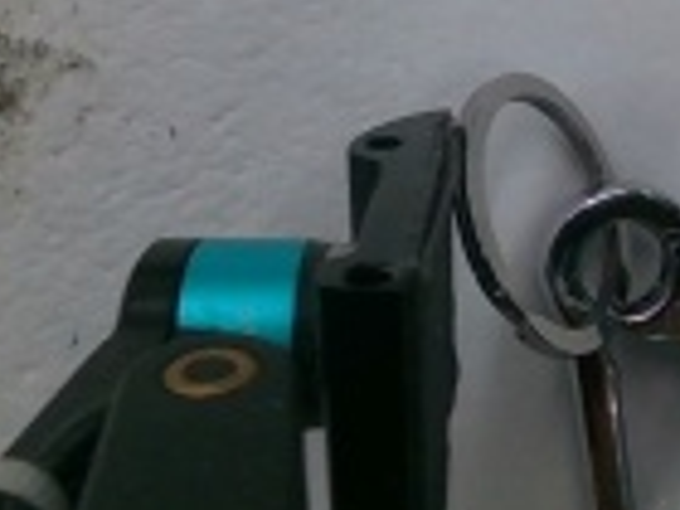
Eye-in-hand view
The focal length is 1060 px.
Operator: How far away from the viewer does point x=653, y=274 sit, in mm? No need to be exact.
Robot: 120mm.
Operator: So how far away from us is the metal carabiner clip at pixel x=667, y=429 in this picture, in mm? No need to be exact.
Robot: 126mm.
Operator: How far back from the lens is point x=89, y=31, in mm? No need to be exact.
Robot: 121mm.
